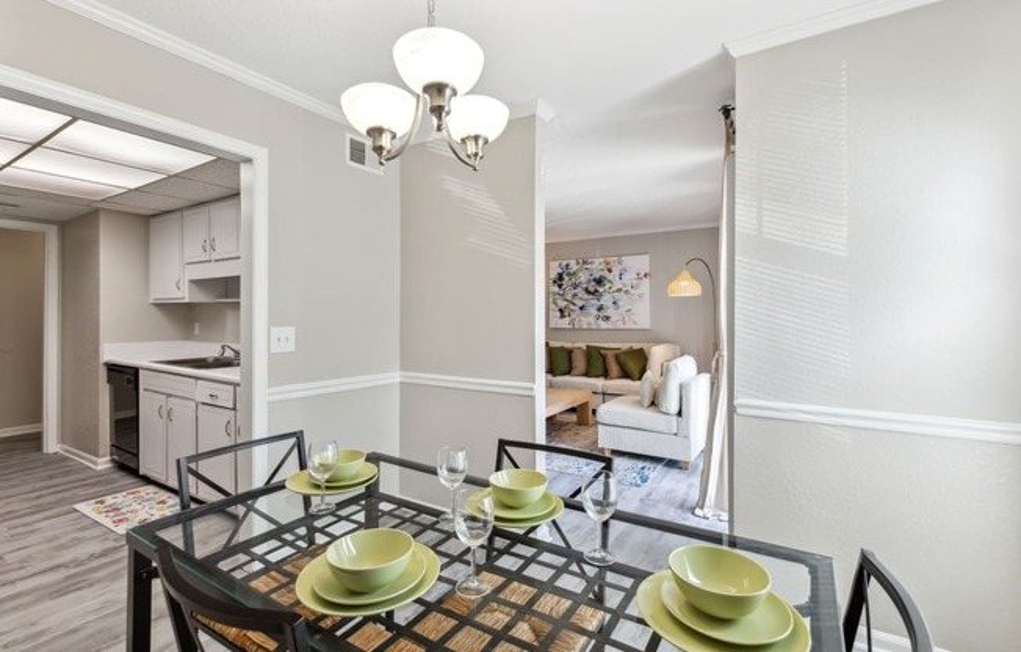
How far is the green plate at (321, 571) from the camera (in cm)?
97.8
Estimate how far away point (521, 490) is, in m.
1.42
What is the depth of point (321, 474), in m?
1.54
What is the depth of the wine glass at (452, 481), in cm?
142.5
